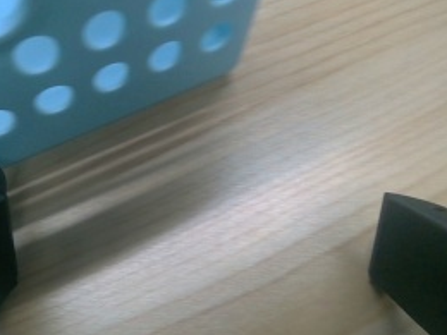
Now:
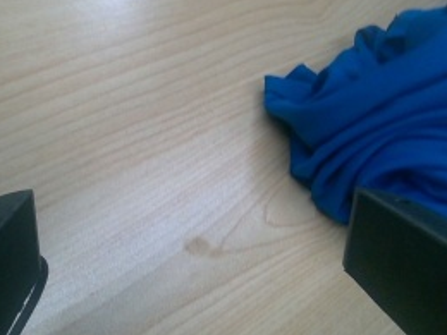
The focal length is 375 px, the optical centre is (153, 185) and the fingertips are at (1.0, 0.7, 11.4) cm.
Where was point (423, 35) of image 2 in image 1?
out of view
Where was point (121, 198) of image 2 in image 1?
[414, 74]
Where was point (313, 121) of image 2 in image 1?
out of view
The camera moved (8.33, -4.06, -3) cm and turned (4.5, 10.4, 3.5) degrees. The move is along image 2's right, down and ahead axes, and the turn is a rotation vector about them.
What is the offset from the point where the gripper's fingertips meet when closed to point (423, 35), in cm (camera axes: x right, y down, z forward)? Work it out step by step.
Match in image 1: out of view, so can't triangulate
Depth by eye ≈ 16.7 cm
Right of the camera ≈ 12.2 cm
Down from the camera ≈ -6.8 cm
Offset = (right, down, depth) - fingertips = (12.2, -6.8, 16.7) - (1.0, 0.7, 11.4) = (11.2, -7.5, 5.3) cm
Between the fingers? no
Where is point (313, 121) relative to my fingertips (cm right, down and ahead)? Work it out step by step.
Match in image 1: out of view, so can't triangulate
Depth by eye ≈ 17.4 cm
Right of the camera = (x - centre x) × depth / focal length = (313 - 153) × 17.4 / 375 = 7.4 cm
Down from the camera = (y - centre y) × depth / focal length = (121 - 185) × 17.4 / 375 = -3.0 cm
Offset = (right, down, depth) - fingertips = (7.4, -3.0, 17.4) - (1.0, 0.7, 11.4) = (6.4, -3.7, 6.0) cm
Between the fingers? no
